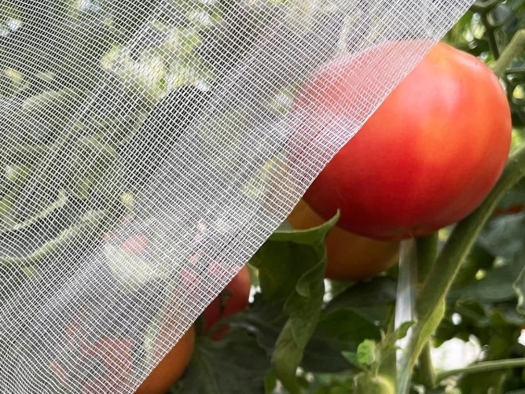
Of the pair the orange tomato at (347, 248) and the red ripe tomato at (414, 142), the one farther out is the orange tomato.
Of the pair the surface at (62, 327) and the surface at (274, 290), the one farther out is the surface at (274, 290).
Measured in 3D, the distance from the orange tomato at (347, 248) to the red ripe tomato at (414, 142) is 3.4 inches.
